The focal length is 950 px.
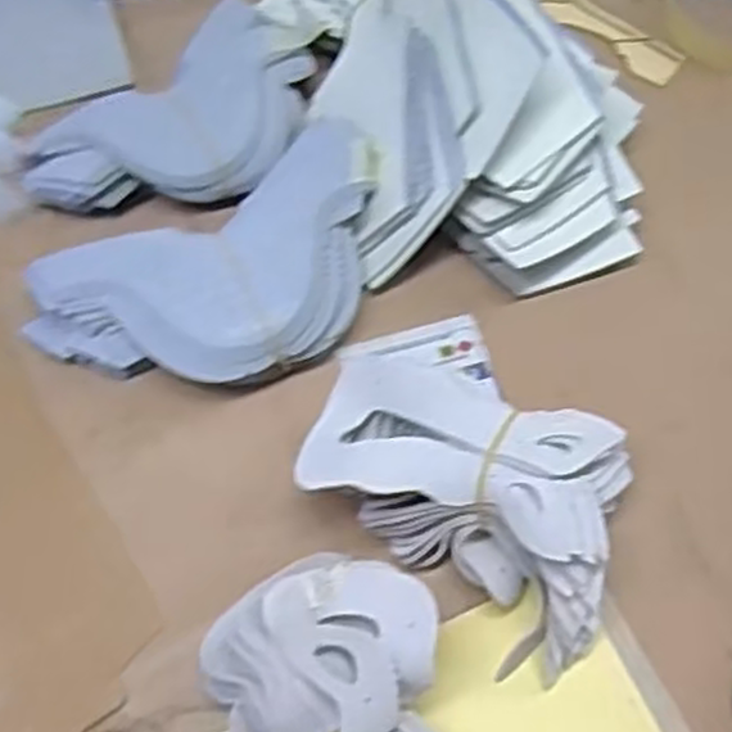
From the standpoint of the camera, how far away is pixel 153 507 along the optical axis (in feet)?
1.459

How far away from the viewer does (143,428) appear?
18.16 inches

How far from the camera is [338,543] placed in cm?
43.3

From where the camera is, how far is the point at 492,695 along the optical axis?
0.409m

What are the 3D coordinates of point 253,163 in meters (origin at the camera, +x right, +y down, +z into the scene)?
(-0.060, -0.108, 0.508)

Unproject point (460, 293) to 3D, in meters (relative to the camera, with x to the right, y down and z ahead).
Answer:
(0.050, -0.038, 0.500)

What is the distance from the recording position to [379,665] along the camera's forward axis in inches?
14.13

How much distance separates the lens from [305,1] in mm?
565

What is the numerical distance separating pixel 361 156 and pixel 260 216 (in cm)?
6.3

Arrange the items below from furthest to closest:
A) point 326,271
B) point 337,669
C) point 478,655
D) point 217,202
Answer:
point 217,202 → point 326,271 → point 478,655 → point 337,669

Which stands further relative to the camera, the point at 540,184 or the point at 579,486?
the point at 540,184

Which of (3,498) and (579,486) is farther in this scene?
(3,498)

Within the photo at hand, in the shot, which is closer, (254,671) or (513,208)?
(254,671)

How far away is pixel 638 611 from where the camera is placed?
16.73 inches

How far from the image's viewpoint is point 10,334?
483mm

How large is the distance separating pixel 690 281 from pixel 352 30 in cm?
24.0

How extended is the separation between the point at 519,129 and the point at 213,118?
6.46 inches

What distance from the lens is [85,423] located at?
0.461 metres

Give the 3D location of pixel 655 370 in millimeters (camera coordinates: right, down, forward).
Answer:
(149, 2, 484)

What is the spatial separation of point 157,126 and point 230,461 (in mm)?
184

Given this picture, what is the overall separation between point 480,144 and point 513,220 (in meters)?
0.042

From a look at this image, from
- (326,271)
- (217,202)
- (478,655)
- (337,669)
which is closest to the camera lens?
(337,669)

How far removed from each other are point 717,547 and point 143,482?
26.5cm
